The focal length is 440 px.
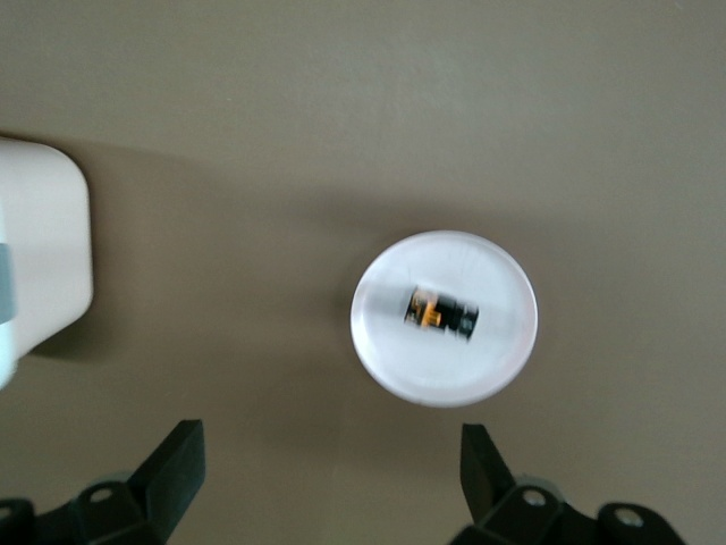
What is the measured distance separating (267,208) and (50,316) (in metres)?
0.23

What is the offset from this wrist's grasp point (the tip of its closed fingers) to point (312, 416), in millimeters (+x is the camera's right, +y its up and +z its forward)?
(-52, -106, 350)

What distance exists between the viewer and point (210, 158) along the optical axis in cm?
44.4

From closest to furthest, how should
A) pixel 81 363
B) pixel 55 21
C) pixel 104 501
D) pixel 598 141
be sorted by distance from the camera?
1. pixel 104 501
2. pixel 598 141
3. pixel 55 21
4. pixel 81 363

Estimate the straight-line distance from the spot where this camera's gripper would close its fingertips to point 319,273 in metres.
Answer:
0.31

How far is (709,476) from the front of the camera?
47.4 cm

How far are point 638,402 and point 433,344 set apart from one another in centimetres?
22.5

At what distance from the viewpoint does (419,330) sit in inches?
18.25

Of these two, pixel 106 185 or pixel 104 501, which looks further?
pixel 106 185

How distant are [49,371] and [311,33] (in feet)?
1.66

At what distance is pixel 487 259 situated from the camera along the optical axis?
433 millimetres

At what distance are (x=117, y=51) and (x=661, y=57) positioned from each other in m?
0.50

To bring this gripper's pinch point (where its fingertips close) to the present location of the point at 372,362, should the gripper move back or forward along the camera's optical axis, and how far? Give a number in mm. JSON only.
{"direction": "forward", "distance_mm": 308}

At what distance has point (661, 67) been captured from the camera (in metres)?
0.38

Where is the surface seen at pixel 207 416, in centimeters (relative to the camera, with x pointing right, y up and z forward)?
(-19.3, -17.2, 53.2)

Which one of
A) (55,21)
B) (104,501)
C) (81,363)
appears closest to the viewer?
(104,501)

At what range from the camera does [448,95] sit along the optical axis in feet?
1.32

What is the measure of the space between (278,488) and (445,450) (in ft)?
0.71

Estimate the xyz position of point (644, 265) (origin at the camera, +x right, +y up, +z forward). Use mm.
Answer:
(270, 9, 422)

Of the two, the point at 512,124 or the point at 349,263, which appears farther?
the point at 349,263

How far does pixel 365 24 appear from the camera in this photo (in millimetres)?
394

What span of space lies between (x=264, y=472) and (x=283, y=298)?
23.4cm

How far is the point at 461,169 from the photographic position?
16.48 inches

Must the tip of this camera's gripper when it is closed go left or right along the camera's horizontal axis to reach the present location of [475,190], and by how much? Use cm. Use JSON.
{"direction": "right", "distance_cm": 11.7}

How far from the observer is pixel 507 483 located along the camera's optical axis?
115 mm

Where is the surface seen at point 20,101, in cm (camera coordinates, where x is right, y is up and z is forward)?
(-35.7, 17.9, 45.1)
